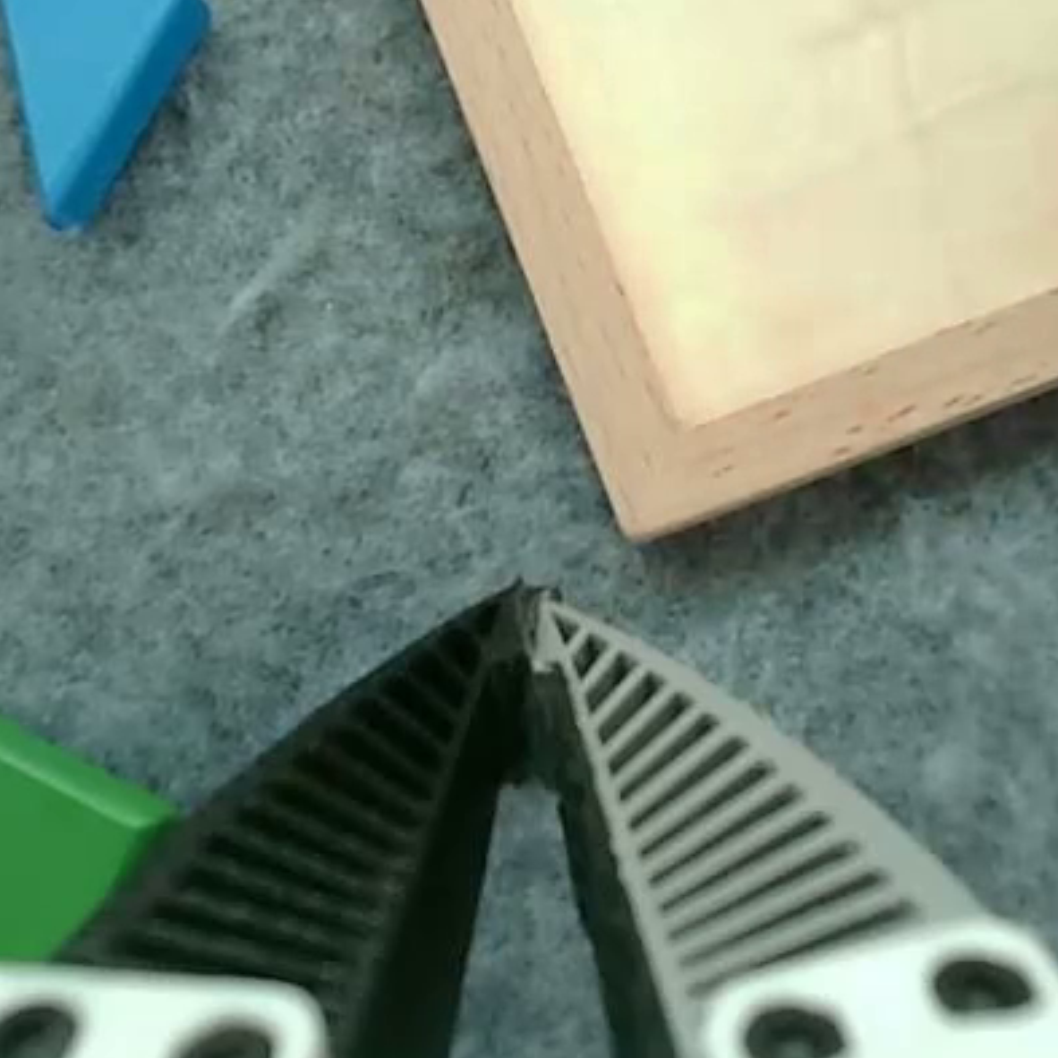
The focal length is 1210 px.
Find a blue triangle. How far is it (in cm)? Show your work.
Position in the image: (92, 41)
Edge pixels: (12, 64), (207, 24)
Size in pixels = √((207 - 12)² + (64 - 24)²) = 199 px
Physical size ≈ 2.4 cm
Depth = focal length · physical size / size in pixels = 1210 · 2.4 / 199 = 14.6 cm
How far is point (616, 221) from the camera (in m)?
0.143
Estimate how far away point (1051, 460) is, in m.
0.133
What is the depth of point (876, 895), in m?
0.081
